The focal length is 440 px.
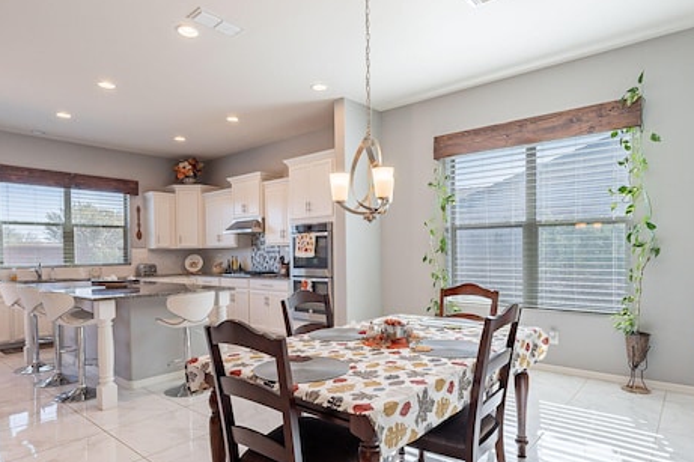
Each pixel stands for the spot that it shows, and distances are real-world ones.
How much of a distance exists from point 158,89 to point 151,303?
2184 mm

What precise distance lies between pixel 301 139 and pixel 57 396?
4236mm

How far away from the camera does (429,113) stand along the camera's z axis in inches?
194

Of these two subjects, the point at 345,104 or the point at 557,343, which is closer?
the point at 557,343

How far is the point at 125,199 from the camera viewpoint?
701 centimetres

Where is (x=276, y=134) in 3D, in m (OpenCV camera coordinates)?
(-1.01, -1.35, 6.35)

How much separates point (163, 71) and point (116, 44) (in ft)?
1.85

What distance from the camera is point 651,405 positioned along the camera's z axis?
10.3ft

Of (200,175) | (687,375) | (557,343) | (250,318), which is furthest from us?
(200,175)

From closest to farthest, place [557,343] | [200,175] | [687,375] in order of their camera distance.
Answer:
1. [687,375]
2. [557,343]
3. [200,175]

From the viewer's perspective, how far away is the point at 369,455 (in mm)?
1336

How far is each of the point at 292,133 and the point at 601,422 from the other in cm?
497

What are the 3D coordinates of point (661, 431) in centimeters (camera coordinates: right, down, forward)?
(202, 129, 272)

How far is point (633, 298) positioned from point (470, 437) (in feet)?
8.78

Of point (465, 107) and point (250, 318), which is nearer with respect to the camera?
point (465, 107)

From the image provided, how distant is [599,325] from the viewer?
3776mm

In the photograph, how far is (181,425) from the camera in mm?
2962

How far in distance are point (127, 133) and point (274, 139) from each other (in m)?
2.00

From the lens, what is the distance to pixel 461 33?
353 centimetres

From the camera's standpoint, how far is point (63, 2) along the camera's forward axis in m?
2.99

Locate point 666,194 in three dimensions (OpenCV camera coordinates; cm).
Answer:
(253, -28, 350)

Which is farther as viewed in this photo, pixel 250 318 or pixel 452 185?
pixel 250 318

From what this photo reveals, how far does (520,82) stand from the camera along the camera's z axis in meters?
4.29
